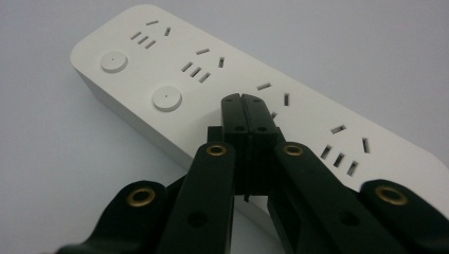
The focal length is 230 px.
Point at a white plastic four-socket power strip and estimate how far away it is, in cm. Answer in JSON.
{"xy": [158, 69], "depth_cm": 12.6}
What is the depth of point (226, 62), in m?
0.13
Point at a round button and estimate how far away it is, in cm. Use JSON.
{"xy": [114, 60], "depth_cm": 12.7}
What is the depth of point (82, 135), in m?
0.14
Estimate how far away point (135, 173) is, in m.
0.13
